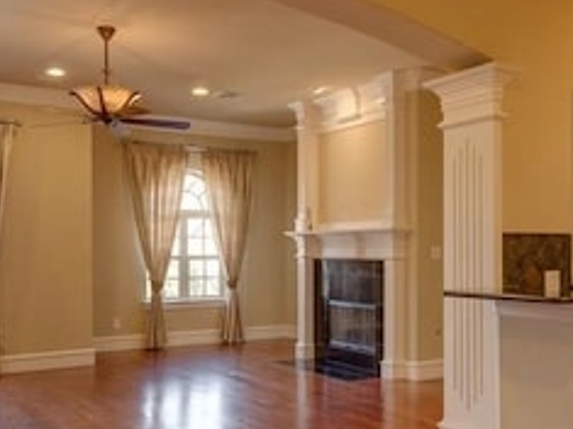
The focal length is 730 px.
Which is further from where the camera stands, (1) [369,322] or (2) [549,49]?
(1) [369,322]

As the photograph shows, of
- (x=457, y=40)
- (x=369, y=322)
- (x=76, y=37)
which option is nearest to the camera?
(x=457, y=40)

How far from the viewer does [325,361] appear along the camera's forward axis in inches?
320

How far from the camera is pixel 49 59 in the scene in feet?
22.0

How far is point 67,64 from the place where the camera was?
22.6 feet

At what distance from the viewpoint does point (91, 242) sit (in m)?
8.44

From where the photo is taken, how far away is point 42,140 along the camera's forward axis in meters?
7.98

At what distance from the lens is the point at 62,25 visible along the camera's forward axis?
570 cm

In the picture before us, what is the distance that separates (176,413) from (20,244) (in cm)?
311

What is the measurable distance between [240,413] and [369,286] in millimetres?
2609

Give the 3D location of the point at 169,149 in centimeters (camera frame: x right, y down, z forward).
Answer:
(-149, -81, 954)

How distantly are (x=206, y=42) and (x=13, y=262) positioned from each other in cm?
337

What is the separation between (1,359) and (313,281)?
3533 mm

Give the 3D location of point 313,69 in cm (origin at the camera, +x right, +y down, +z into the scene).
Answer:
(28, -138, 707)

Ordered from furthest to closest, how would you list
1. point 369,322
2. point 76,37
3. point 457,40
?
point 369,322, point 76,37, point 457,40

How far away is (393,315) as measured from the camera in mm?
7284

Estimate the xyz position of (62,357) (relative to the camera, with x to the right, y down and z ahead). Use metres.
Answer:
(-2.43, 1.57, 7.99)

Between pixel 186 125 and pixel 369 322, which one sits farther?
pixel 369 322

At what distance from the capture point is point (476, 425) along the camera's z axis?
12.8ft

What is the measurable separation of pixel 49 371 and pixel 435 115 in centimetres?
482

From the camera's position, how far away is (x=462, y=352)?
158 inches

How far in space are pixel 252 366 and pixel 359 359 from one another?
46.9 inches
